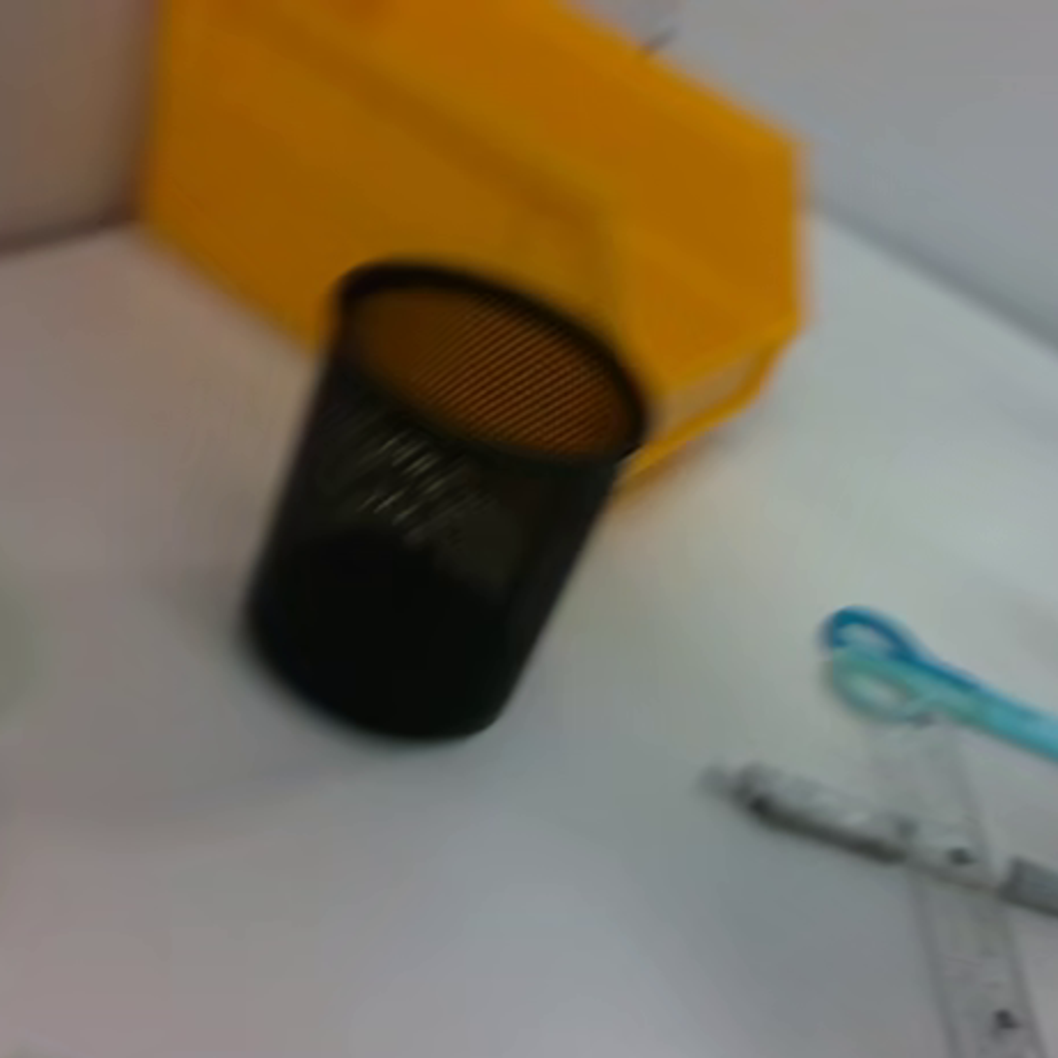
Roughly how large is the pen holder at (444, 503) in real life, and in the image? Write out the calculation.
Actual span ≈ 12.2 cm
Edge pixels: (379, 732), (513, 291)
Span in the image = √((513 - 379)² + (732 - 291)²) = 461 px
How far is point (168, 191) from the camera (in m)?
0.50
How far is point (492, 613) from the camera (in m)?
0.35
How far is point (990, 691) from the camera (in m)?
0.49
